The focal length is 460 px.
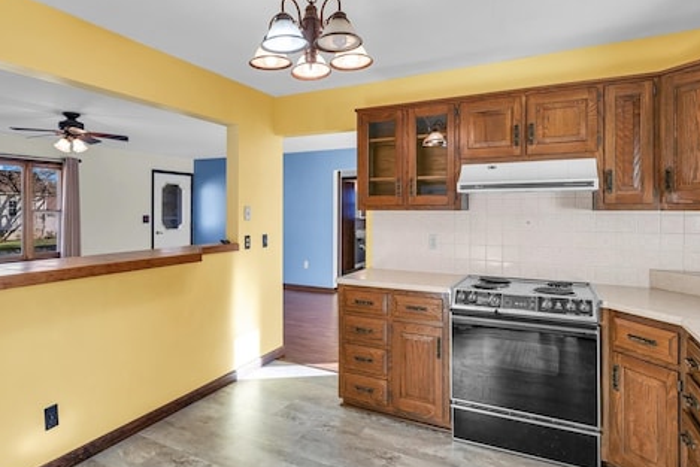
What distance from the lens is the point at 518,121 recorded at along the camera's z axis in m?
2.98

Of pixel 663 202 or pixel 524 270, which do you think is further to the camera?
pixel 524 270

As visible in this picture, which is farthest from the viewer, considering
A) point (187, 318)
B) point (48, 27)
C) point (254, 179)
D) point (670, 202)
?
point (254, 179)

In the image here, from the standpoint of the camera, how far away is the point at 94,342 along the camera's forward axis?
8.42ft

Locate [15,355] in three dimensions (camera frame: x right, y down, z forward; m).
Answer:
(-1.66, 0.61, 2.17)

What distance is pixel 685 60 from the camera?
9.17 feet

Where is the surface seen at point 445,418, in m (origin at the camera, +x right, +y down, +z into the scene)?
(0.58, 1.14, 2.96)

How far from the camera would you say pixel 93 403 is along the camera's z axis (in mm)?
2570

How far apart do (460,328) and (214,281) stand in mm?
1818

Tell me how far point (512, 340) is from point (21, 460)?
8.72 feet

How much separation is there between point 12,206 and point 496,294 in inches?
237

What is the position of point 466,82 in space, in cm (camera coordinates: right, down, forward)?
(83, -110, 333)

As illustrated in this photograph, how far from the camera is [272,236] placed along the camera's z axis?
4.13m

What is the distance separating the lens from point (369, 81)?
3583mm

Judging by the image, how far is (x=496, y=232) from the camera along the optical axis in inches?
133

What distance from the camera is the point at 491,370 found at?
9.18 ft

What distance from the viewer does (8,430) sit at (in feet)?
7.04

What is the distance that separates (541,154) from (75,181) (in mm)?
6014

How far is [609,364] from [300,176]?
5.32m

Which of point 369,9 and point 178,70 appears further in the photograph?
point 178,70

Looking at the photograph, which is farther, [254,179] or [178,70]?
[254,179]

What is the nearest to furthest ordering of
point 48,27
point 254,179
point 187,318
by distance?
point 48,27, point 187,318, point 254,179

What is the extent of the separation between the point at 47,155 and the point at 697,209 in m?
6.82
